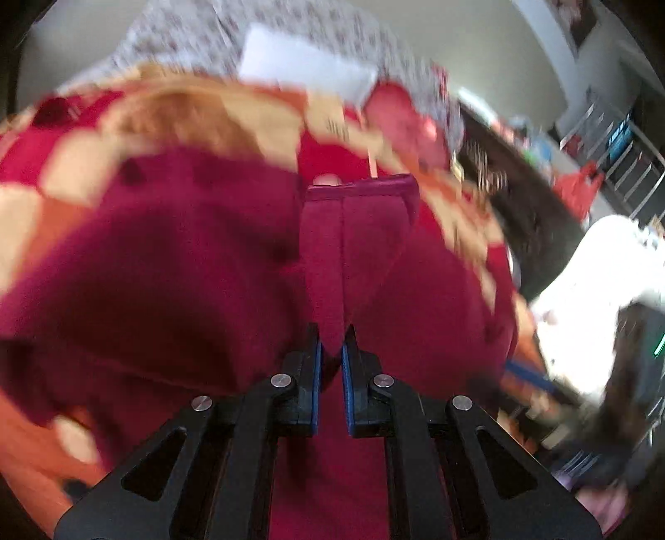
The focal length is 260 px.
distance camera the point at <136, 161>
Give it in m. 0.127 metres from the camera.
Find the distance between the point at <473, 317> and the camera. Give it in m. Maybe 0.246 metres.
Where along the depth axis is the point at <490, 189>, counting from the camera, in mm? It's roughly 991 millimetres from the lens.
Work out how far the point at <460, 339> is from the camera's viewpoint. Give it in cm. Roughly 22.5 centimetres.
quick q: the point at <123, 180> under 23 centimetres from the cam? Yes
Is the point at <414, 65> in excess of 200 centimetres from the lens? No
